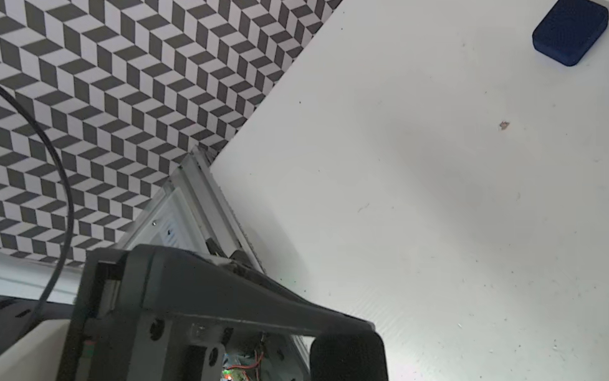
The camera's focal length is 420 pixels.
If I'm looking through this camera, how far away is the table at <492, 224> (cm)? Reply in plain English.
The distance from the camera to the table at <492, 224> is 40cm.
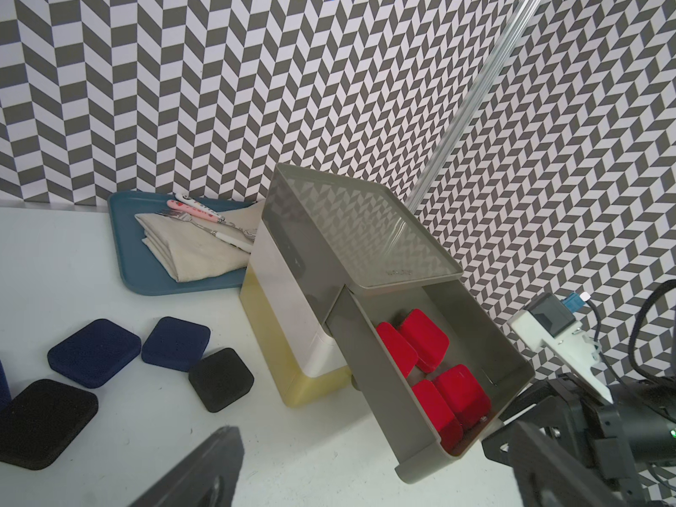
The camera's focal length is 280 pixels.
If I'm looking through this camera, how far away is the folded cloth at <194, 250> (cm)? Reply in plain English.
The distance from the camera to the folded cloth at <194, 250> is 46cm.
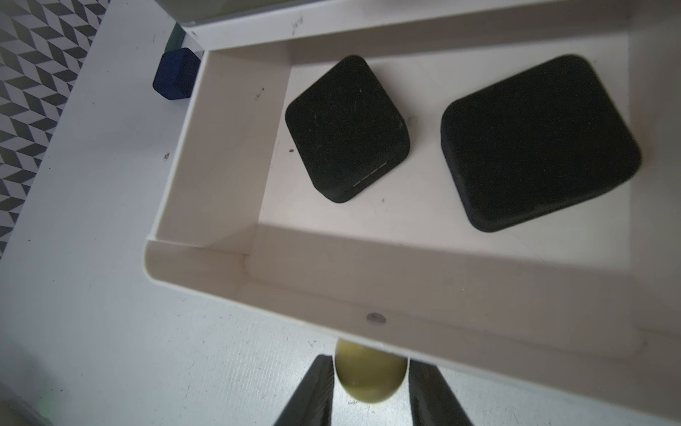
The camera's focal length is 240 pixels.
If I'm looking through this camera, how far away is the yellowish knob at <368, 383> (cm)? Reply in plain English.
The distance from the camera to the yellowish knob at <368, 383> is 8cm.
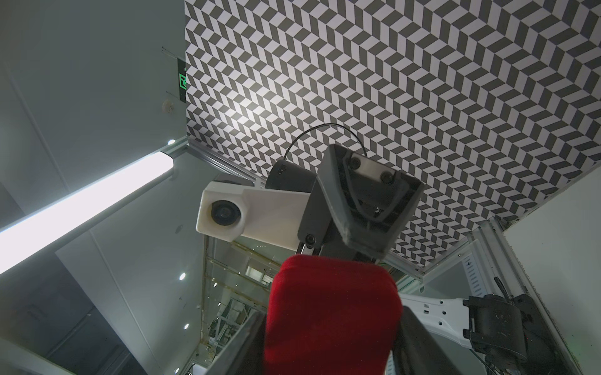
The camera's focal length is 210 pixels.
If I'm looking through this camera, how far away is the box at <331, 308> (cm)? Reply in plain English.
The distance from the camera to the box at <331, 308> is 7cm.
